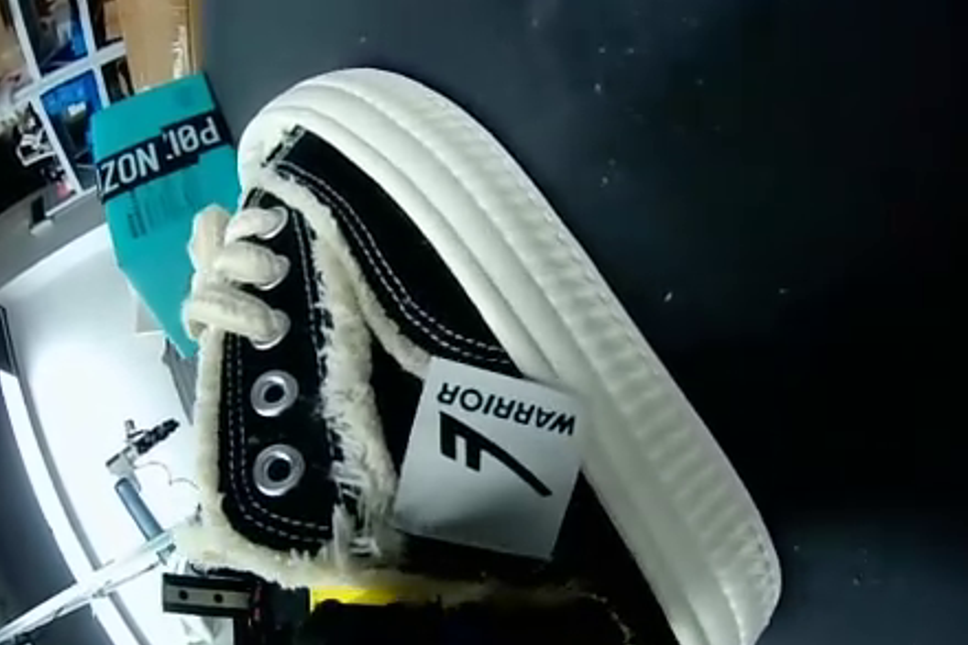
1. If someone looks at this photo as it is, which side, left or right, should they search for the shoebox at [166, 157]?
left
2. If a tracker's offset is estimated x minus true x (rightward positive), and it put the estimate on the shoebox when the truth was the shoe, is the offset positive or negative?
negative
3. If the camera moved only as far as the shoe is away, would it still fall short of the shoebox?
yes
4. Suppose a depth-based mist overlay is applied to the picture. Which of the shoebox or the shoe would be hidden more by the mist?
the shoebox
